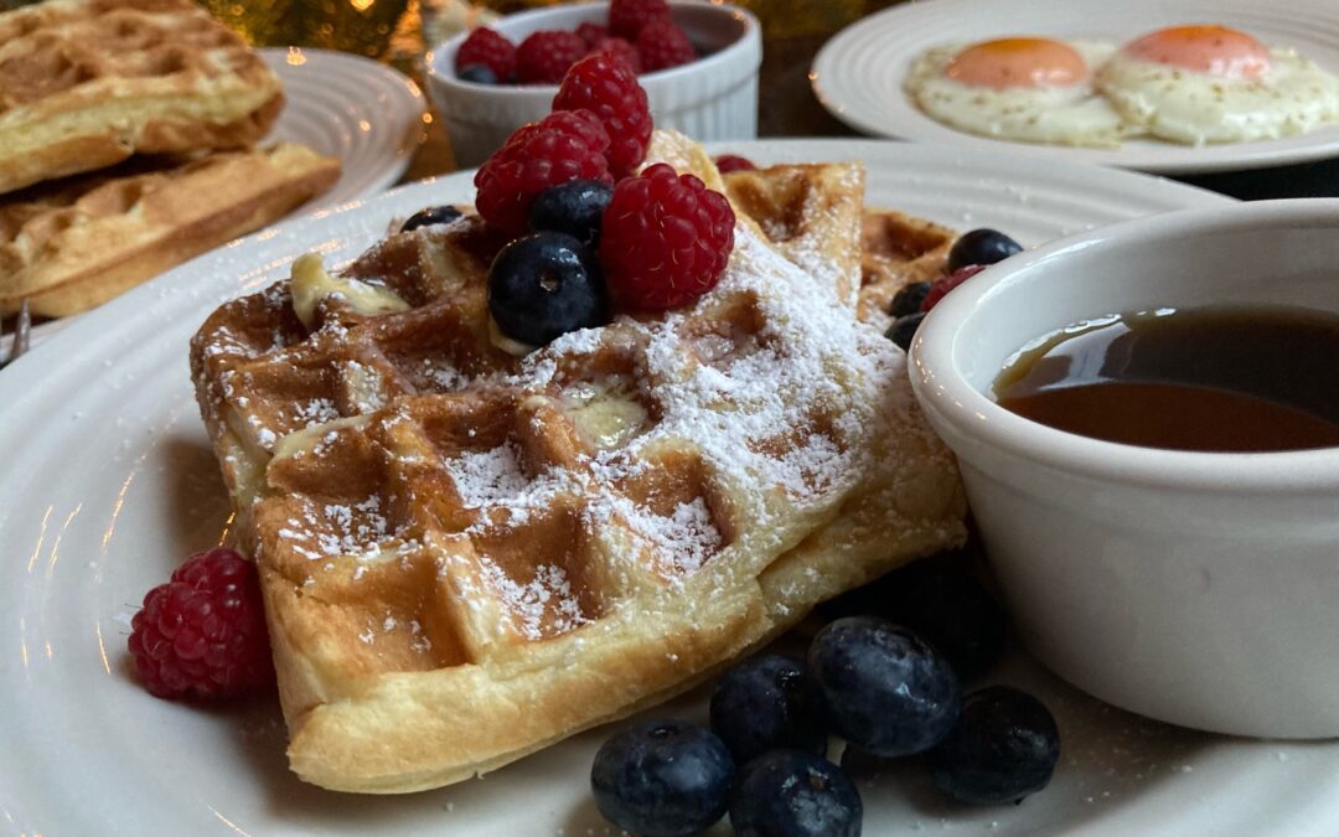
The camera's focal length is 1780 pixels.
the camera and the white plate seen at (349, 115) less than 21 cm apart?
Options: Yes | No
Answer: No
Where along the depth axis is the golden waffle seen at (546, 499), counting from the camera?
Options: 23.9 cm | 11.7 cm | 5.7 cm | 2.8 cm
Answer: 23.9 cm
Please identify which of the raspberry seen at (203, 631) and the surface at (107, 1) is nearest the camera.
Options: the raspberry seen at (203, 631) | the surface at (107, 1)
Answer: the raspberry seen at (203, 631)
